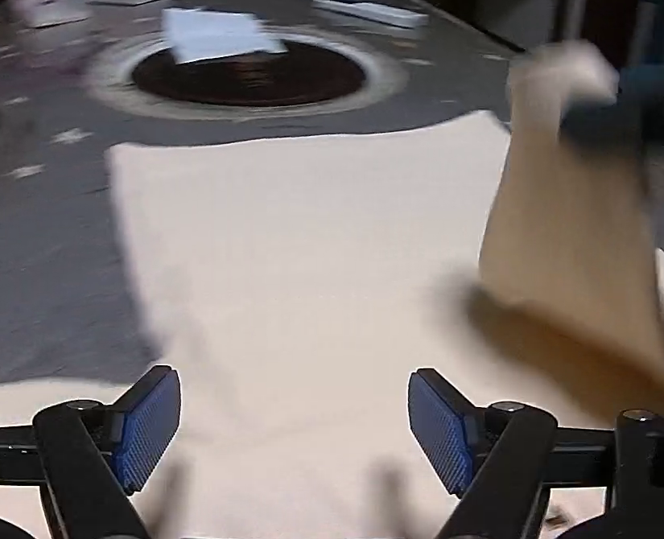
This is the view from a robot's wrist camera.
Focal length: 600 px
Query: Is it more than 800 mm from the camera to the point at x=484, y=115? True or false?
Result: false
Query: At what distance from the camera does the point at x=110, y=233 appear? Answer in millimeters. A rough figure will do.
Result: 310
Query: Would you say the point at x=578, y=23 or the point at x=96, y=109 is farther from the camera?
Result: point at x=578, y=23
Query: From the camera's point of view, which is nearer: the point at x=399, y=237 or the point at x=7, y=18?
Result: point at x=399, y=237
Query: How far off is the point at x=470, y=216 from whoever took this picture? Answer in millimeters. A rough figure will do.
Result: 341
